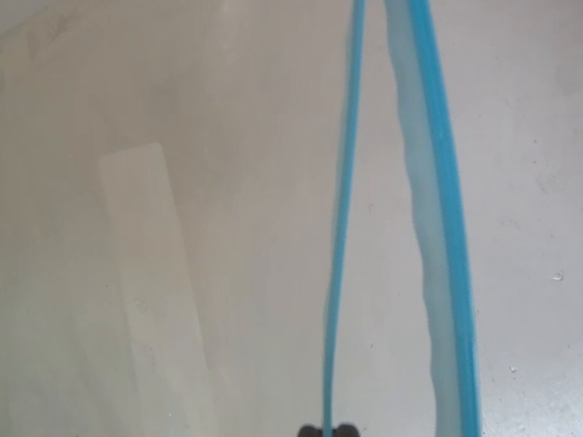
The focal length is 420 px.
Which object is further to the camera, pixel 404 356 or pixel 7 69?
pixel 7 69

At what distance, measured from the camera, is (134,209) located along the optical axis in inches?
10.62

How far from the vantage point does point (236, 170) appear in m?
0.257

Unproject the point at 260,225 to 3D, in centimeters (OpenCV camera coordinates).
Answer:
(-1.7, 0.4, 25.2)

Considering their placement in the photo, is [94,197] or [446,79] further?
[94,197]

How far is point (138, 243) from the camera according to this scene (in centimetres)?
26.8

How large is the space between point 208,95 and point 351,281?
0.135 metres

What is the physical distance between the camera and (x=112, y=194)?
273 millimetres

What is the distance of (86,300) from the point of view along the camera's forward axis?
274mm

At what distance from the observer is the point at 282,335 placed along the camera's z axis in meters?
0.248

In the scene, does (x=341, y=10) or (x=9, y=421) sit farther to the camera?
(x=9, y=421)

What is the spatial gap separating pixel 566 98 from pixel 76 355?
1.050ft

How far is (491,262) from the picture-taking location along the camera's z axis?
0.225 metres

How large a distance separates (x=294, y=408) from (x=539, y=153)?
19.2 cm

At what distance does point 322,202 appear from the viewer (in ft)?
0.804

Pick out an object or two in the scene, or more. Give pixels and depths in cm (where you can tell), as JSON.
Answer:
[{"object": "clear bag", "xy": [53, 258]}, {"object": "blue zipper", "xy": [340, 198], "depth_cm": 24.3}]

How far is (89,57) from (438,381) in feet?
0.922

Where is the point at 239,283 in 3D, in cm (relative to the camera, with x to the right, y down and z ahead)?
(-3.0, 3.6, 25.4)
